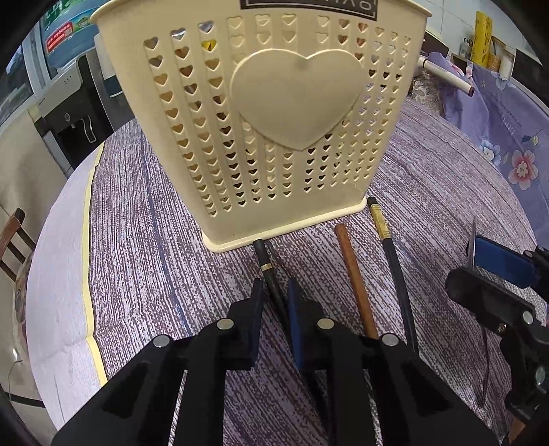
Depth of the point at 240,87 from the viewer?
It's roughly 6.0cm from the lens.
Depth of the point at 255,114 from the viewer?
It's roughly 7.1cm from the lens.
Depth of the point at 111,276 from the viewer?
It's roughly 13.4cm from the lens.
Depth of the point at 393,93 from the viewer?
It's roughly 7.6cm from the lens.
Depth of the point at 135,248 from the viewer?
It's roughly 14.7cm from the lens.
